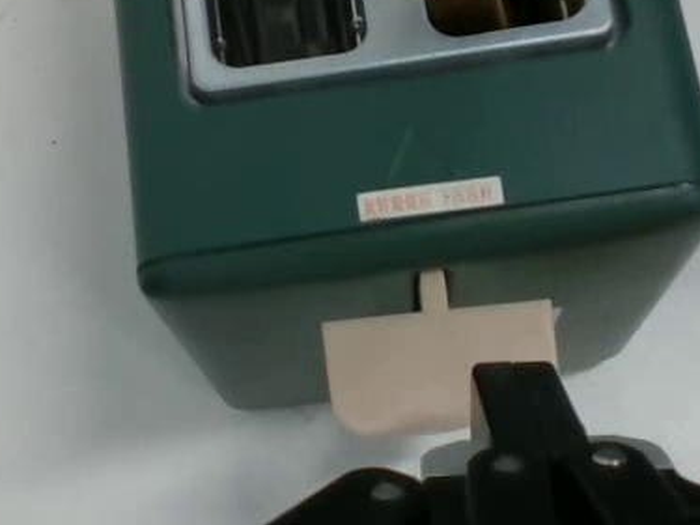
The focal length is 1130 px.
[request] From the camera, how far is the surface at (546, 451) in millimeters? Answer in a sentence.
[reply] From where the picture was taken, the surface at (546, 451) is about 154 millimeters away.
[request] Depth to the surface at (236, 393), please. Give it in millimeters. Answer in a sentence.
[reply] The distance from the camera to the surface at (236, 393) is 342 millimeters.
[request] Tell me: the surface at (198, 327) or the surface at (508, 501), which is nearer the camera? Answer in a sentence.
[reply] Between the surface at (198, 327) and the surface at (508, 501), the one closer to the camera is the surface at (508, 501).
[request] How far is the surface at (411, 176) from me, looking through this camera in millimeters? Answer in a sentence.
[reply] As far as I can tell, the surface at (411, 176) is 236 millimeters from the camera.
[request] which of the surface at (96, 376) and the surface at (243, 256) does the camera see from farther away
Answer in a sentence.
[reply] As for the surface at (96, 376) and the surface at (243, 256), the farther away is the surface at (96, 376).
[request] how far away is the surface at (198, 327) from the surface at (236, 393)
Give it in millimeters. Answer in a sentence.
[reply] A straight line from the surface at (236, 393) to the surface at (198, 327) would be 82 millimeters long.
[request] The surface at (96, 376) and the surface at (508, 501): distance in millimeters? Answer in a sentence.
[reply] A straight line from the surface at (96, 376) to the surface at (508, 501) would be 280 millimeters long.
